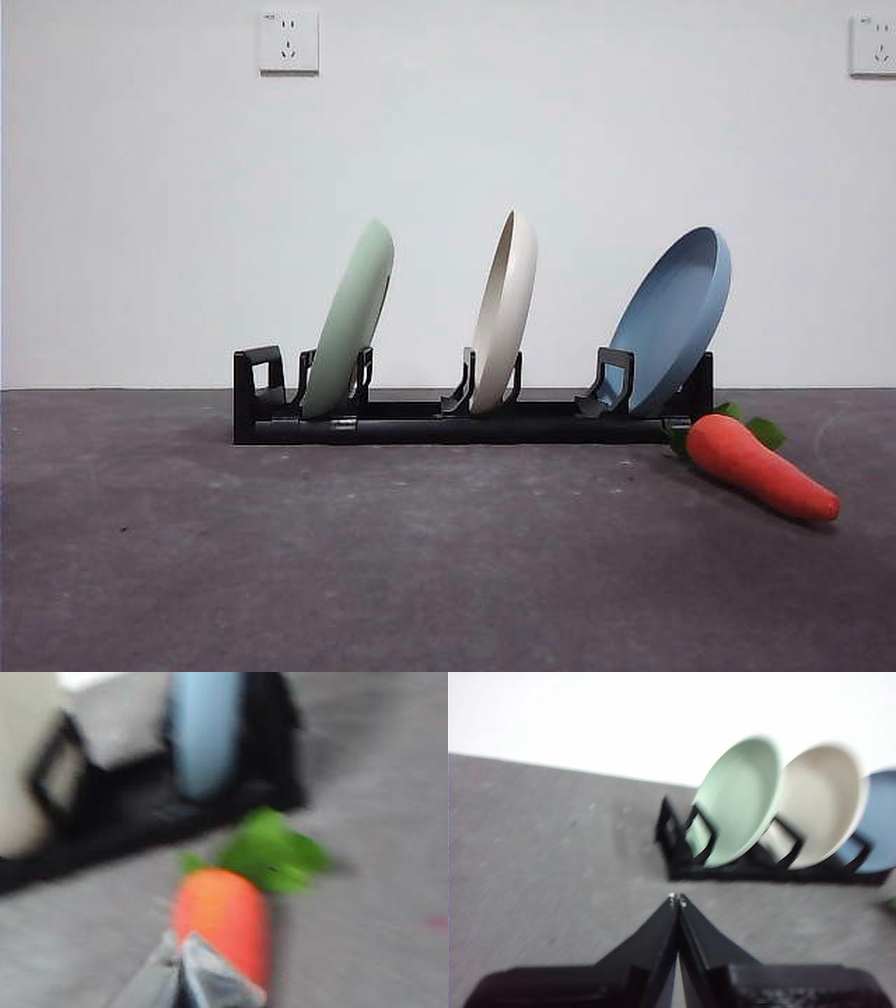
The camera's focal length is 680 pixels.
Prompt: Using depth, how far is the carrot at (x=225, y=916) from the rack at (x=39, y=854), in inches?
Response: 7.5

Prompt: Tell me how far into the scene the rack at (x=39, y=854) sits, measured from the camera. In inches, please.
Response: 18.1

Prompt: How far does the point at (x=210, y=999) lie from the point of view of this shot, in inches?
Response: 4.1

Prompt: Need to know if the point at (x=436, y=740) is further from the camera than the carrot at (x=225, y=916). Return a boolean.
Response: true

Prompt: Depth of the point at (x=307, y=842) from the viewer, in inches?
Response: 14.0

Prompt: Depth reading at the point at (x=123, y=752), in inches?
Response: 24.1

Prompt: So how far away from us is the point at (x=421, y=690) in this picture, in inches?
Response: 18.9

